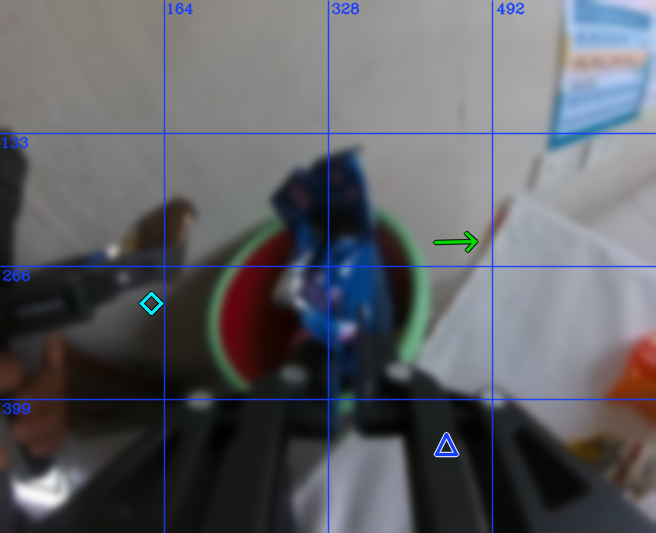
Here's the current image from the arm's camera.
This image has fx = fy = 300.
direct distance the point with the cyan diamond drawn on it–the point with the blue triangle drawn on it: 562 mm
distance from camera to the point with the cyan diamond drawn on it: 490 mm
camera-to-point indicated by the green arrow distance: 580 mm
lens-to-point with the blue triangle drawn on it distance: 54 mm
